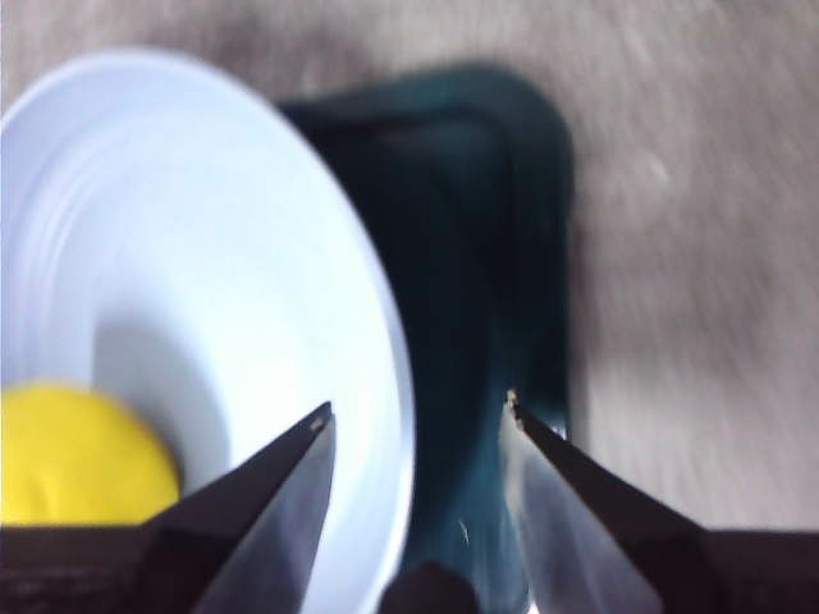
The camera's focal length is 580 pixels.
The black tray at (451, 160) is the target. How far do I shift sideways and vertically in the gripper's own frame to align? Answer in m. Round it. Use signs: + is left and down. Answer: -0.01, -0.05
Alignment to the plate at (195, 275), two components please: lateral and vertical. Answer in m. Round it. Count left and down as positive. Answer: 0.07, -0.01
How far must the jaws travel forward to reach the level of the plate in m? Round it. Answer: 0.08
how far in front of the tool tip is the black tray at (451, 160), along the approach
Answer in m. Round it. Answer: 0.05
